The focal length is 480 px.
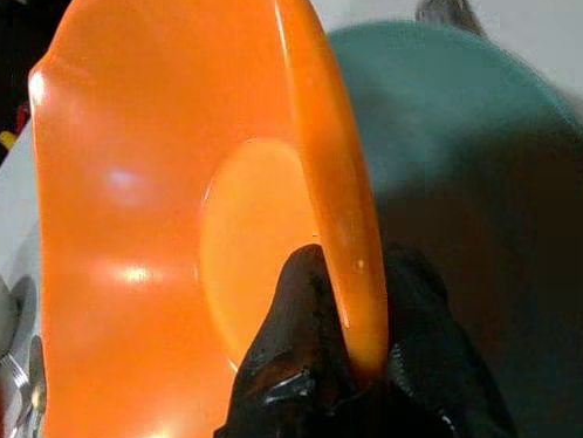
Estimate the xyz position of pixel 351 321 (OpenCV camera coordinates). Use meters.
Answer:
(0.008, 0.014, 0.063)

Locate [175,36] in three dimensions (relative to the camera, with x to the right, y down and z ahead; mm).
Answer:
(-35, -55, 144)

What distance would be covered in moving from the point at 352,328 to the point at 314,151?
2.4cm

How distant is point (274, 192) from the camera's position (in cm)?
15.0

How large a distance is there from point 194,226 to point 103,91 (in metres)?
0.059

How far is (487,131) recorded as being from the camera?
142 millimetres

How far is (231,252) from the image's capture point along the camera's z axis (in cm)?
17.5

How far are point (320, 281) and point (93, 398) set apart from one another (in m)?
0.159

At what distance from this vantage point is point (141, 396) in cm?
18.8

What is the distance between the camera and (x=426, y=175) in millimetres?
155

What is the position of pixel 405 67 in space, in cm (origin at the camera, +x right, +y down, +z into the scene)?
(4.2, -5.5, 17.0)

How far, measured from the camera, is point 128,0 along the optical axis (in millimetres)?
148

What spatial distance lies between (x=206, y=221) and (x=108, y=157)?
4.6cm

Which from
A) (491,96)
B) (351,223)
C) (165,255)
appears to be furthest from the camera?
(165,255)

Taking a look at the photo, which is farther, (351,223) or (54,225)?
(54,225)

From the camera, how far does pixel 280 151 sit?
14.6 centimetres

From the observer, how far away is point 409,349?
61 mm

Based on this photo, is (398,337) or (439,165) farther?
(439,165)

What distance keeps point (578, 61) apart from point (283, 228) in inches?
4.13

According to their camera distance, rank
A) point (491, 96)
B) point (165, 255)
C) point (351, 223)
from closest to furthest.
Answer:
1. point (351, 223)
2. point (491, 96)
3. point (165, 255)

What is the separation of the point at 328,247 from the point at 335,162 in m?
0.011

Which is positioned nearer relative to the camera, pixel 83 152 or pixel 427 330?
pixel 427 330

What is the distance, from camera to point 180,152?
6.90 inches
